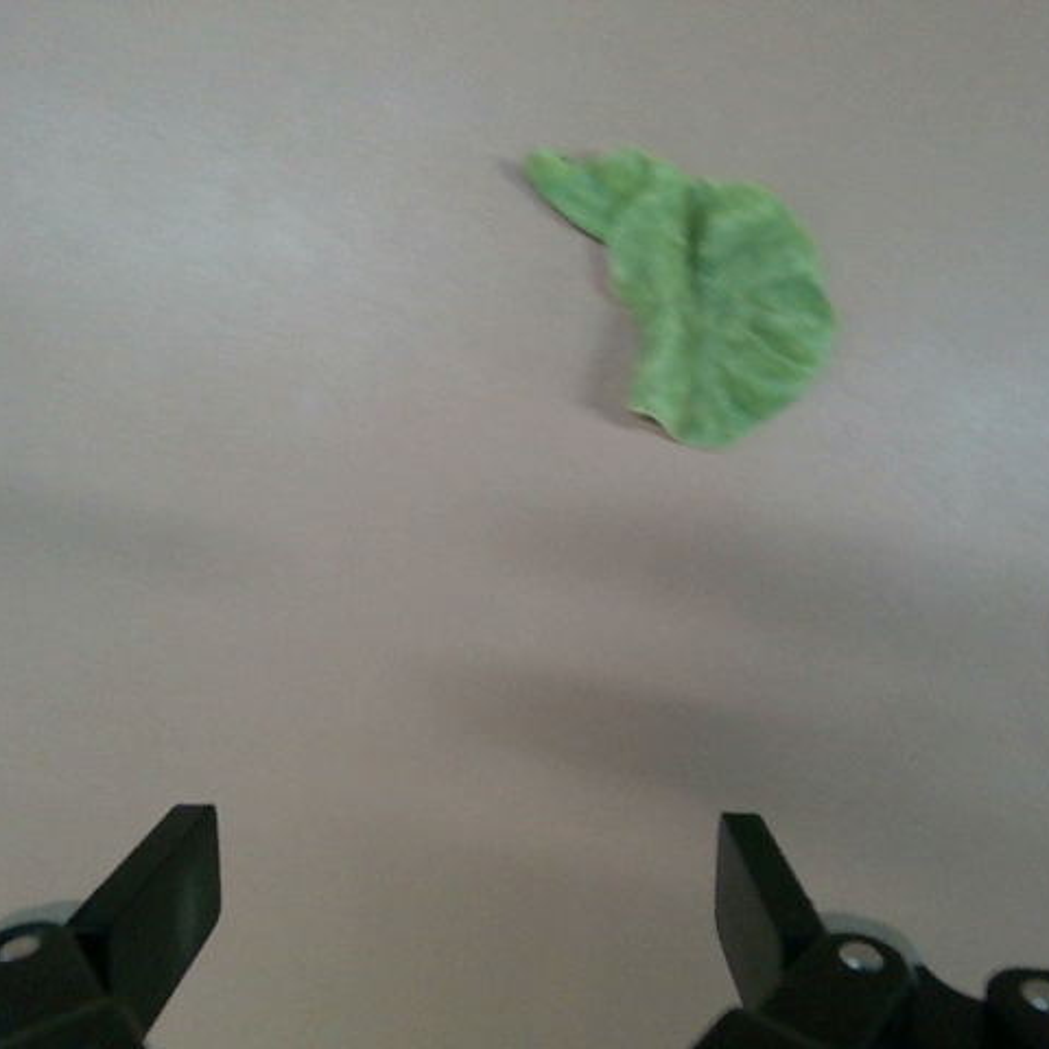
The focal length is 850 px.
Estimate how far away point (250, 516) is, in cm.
37.0
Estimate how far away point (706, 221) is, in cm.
34.7
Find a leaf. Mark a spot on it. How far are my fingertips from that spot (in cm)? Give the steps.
Where the fingertips would meet: pixel (469, 854), depth ~ 16.4 cm
Leaf: pixel (713, 261), depth ~ 35.0 cm
Forward = object depth - fingertip depth = 35.0 - 16.4 = 18.6 cm
Right of the fingertips ~ 8.9 cm
Down from the fingertips ~ -17.5 cm
Total distance = sqrt(forward**2 + right**2 + down**2) = sqrt(18.6**2 + 8.9**2 + (-17.5)**2) = 27.0 cm
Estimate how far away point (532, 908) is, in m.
0.41
